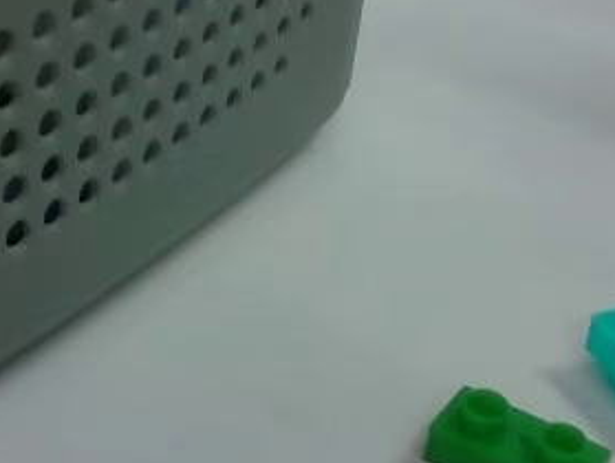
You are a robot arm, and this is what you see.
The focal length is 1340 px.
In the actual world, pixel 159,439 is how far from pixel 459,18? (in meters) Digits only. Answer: 0.223
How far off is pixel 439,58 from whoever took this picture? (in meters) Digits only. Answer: 0.425
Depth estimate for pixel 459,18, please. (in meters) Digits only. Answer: 0.449
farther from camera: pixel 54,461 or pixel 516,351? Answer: pixel 516,351
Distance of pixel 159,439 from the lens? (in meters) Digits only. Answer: 0.273
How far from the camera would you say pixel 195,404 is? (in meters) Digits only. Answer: 0.283
